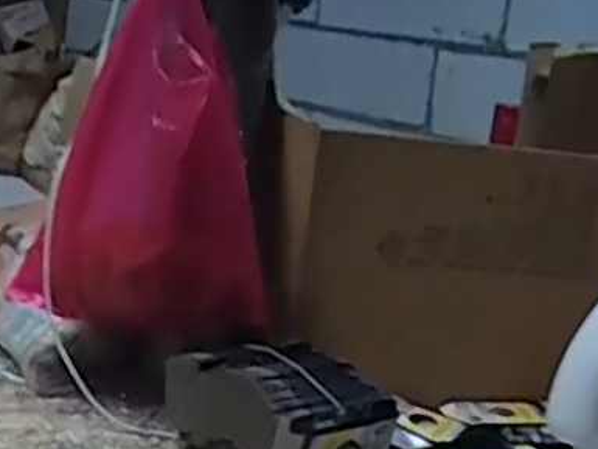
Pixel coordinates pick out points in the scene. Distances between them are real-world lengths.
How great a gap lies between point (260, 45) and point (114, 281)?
0.769 ft

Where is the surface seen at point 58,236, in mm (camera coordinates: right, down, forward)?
(-201, 10, 795)

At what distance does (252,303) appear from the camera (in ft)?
2.64

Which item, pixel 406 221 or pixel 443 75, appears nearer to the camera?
pixel 406 221

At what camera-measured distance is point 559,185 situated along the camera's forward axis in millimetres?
875

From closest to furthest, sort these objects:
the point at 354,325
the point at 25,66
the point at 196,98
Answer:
1. the point at 196,98
2. the point at 354,325
3. the point at 25,66

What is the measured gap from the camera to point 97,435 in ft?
2.50

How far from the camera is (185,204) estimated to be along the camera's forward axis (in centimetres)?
77.7

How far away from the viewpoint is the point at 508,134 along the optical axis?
2176 millimetres

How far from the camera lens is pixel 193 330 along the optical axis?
0.81 metres

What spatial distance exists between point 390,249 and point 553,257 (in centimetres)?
17.0

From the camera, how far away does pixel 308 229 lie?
0.89 m

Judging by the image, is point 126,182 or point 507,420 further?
point 507,420

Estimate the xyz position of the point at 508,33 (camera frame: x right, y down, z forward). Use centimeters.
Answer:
(52.5, -47.9, 242.4)

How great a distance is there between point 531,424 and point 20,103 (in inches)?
89.67

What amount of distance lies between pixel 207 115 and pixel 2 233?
302 mm

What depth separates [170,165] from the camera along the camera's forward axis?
76.7cm

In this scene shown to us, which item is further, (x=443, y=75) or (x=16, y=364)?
(x=443, y=75)

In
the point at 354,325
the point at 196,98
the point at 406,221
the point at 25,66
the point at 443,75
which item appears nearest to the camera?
the point at 196,98

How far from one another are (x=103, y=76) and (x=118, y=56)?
0.069 ft

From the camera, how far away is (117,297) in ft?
2.62

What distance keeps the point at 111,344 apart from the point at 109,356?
12mm

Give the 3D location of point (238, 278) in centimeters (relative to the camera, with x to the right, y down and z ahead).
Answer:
(-5.0, 4.5, 79.8)
